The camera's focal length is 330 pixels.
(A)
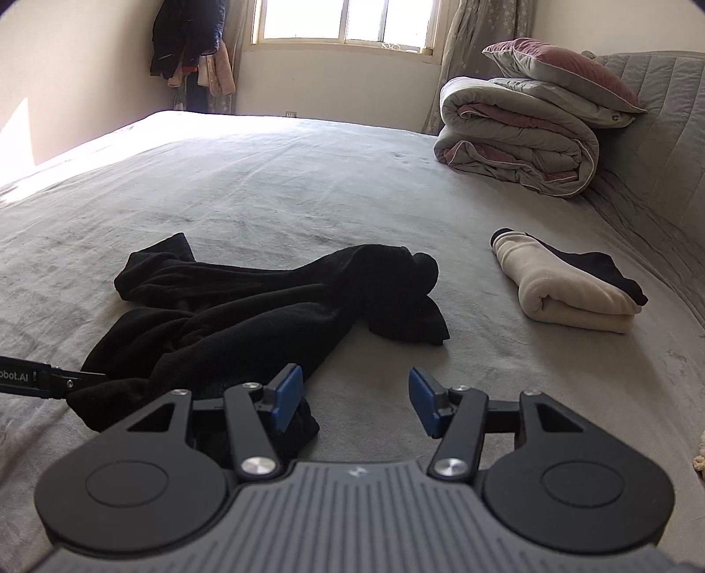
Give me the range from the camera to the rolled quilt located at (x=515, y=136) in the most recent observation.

76.3 cm.

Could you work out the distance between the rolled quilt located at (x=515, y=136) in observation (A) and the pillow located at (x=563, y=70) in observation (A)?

Approximately 26.1 cm.

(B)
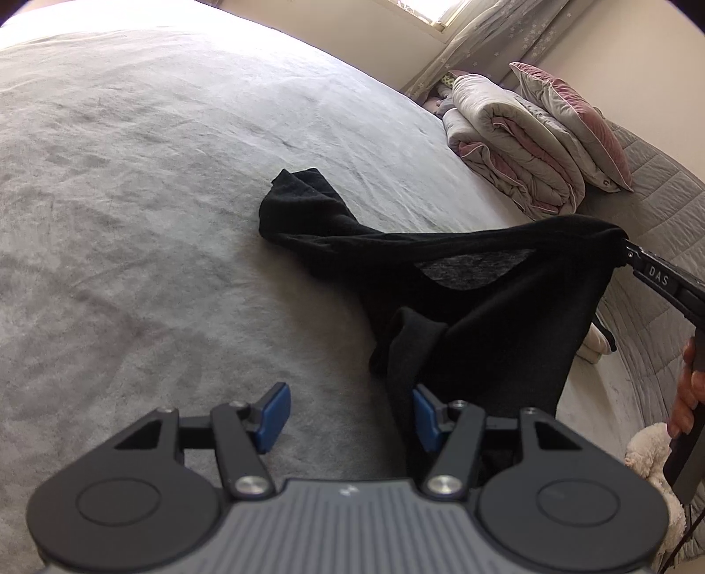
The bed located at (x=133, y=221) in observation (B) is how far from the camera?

I'd say 17.8 cm.

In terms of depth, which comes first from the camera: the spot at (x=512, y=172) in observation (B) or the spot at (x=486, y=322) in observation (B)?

The nearer one is the spot at (x=486, y=322) in observation (B).

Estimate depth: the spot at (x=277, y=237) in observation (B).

Maybe 23.3 cm.

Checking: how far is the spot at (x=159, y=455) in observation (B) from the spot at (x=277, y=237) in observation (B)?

Best guess: 19.0 cm.

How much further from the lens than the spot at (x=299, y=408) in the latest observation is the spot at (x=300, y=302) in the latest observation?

The spot at (x=300, y=302) in the latest observation is 4.5 cm farther back.

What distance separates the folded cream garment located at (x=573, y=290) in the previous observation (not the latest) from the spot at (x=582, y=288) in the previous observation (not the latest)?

Straight line: 1.6 cm.

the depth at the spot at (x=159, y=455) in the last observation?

6.5 cm, roughly.

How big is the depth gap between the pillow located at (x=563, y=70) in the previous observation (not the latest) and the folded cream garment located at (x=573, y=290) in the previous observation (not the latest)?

Close to 28.6 cm.

